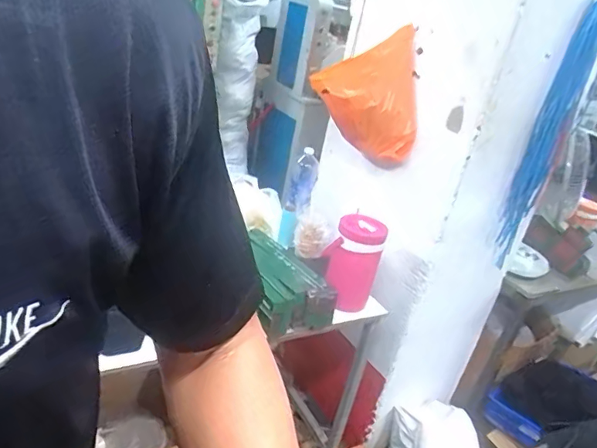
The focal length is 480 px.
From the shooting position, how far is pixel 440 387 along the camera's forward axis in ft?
5.997

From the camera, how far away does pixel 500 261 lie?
1667 mm

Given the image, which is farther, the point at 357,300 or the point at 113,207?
the point at 357,300

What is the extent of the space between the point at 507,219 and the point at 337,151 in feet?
2.123

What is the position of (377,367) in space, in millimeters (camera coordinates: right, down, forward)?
(285, 518, 1734)

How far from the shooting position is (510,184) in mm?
1571

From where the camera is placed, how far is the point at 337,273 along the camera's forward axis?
1.401 m

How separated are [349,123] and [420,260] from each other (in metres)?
0.496

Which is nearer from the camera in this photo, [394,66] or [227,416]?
[227,416]

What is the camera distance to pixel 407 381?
173.3 cm

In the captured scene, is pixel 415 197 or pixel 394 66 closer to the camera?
pixel 394 66

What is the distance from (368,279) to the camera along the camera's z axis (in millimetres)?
1379

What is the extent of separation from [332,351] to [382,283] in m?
0.351

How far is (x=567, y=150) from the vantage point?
1.630 meters

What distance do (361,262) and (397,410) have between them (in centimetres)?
74.3

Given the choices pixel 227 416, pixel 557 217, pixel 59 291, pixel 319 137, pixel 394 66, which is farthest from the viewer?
pixel 319 137

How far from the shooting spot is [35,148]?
7.25 inches

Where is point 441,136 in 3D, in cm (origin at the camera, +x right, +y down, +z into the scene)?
(42.6, -26.1, 143.1)

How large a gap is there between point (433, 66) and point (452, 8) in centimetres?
15.9

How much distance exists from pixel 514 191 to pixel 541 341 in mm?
904

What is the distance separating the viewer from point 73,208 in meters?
0.197

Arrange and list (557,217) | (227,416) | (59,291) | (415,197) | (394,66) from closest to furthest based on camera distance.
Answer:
(59,291) < (227,416) < (394,66) < (415,197) < (557,217)

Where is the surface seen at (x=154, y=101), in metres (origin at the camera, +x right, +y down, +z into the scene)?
(-0.067, -0.056, 0.221)
